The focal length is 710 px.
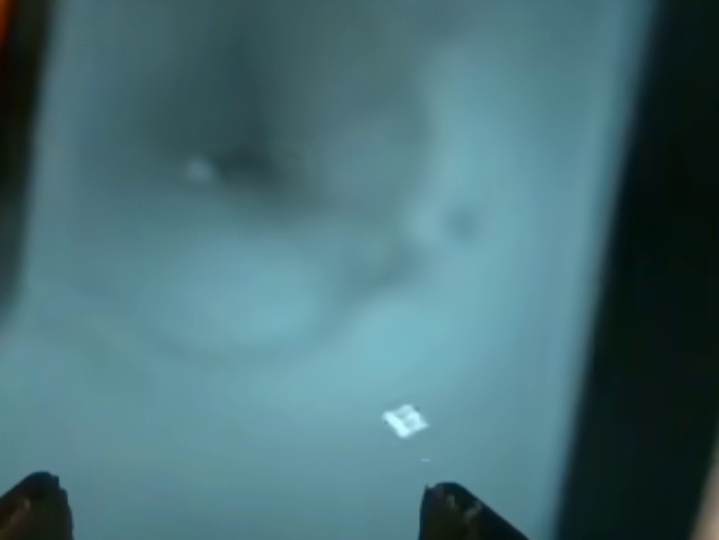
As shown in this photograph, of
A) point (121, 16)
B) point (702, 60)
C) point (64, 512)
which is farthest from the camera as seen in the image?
point (702, 60)

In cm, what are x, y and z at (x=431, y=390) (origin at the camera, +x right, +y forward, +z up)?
(1.6, 17.5, -2.9)

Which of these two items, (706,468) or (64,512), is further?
(706,468)

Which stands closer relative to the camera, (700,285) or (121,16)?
(121,16)

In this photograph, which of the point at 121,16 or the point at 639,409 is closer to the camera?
the point at 121,16

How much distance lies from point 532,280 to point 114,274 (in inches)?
3.64

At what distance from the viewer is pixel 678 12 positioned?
14.5 cm

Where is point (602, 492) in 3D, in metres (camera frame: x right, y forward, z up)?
(0.057, 0.181, -0.053)

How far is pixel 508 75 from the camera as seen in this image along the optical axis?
0.475 feet

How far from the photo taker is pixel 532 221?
0.525 feet

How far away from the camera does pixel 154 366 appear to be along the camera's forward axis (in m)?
0.158

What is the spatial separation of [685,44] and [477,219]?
0.051 m

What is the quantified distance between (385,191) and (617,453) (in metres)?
0.082

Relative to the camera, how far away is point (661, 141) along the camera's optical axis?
0.152 metres

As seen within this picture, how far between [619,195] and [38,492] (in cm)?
12.8

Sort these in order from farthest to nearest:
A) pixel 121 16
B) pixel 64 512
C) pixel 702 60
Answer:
pixel 702 60 → pixel 121 16 → pixel 64 512

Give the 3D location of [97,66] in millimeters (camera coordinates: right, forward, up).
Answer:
(-50, 128, 39)

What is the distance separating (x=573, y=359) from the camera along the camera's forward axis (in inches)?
6.99

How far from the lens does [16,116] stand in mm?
129

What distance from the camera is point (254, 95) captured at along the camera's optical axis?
136 millimetres

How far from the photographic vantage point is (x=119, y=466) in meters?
0.168

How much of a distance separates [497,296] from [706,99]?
0.185 feet
